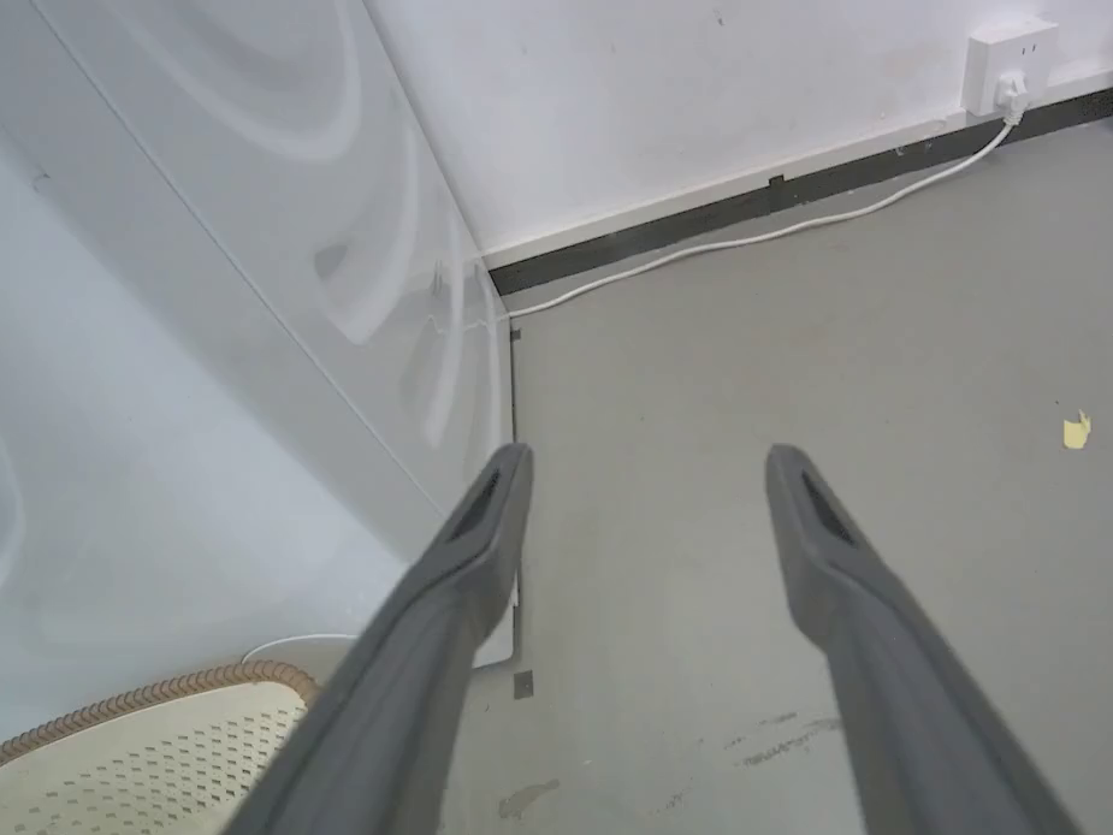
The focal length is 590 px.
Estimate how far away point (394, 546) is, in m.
0.322
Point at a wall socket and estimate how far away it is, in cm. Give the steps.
Pixel: (1012, 46)
Edges: (966, 61), (1050, 71)
Size in the image = √((1050 − 966)² + (71 − 61)²) = 85 px
Actual size ≈ 10.6 cm
Depth = focal length × actual size / size in the image = 590 × 10.6 / 85 = 73.6 cm
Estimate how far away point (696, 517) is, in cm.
53.1
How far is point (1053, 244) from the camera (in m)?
0.652
